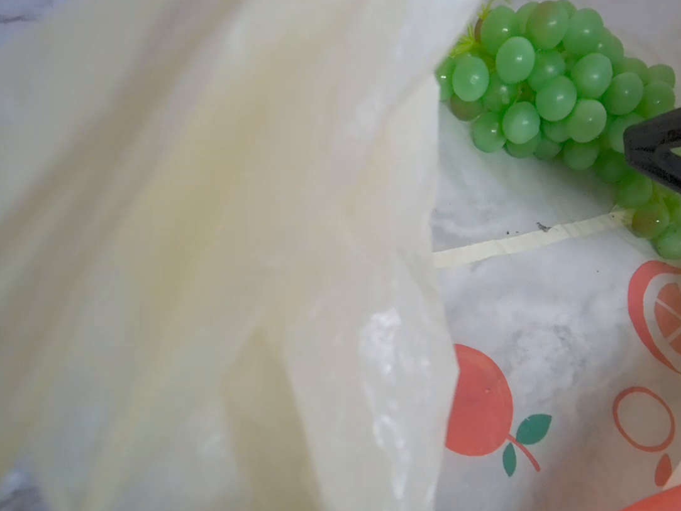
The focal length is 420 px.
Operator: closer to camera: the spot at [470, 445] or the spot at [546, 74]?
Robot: spot at [470, 445]
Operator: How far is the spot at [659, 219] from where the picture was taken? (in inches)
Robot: 7.8
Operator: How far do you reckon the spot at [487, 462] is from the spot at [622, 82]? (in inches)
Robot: 6.6
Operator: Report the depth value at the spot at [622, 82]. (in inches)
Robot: 7.2
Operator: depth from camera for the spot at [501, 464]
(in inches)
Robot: 5.8
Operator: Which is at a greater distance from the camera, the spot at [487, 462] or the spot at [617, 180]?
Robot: spot at [617, 180]
